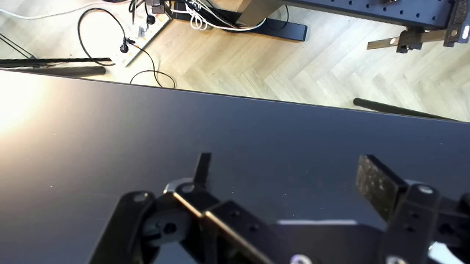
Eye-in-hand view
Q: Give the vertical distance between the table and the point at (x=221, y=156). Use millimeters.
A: 0
